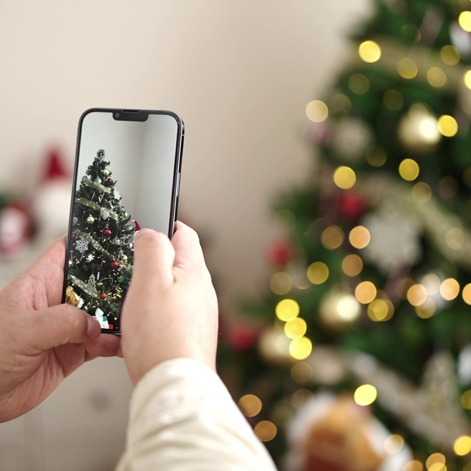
The santa figurine located at (53, 199) and the smartphone located at (118, 202) are one hundred three centimetres apart.
The range from the camera to the smartphone located at (118, 202) is seventy-three centimetres.
The range from the camera to the santa figurine located at (53, 199) is one hundred seventy-three centimetres.
At full length, the smartphone located at (118, 202) measures close to fifteen centimetres.
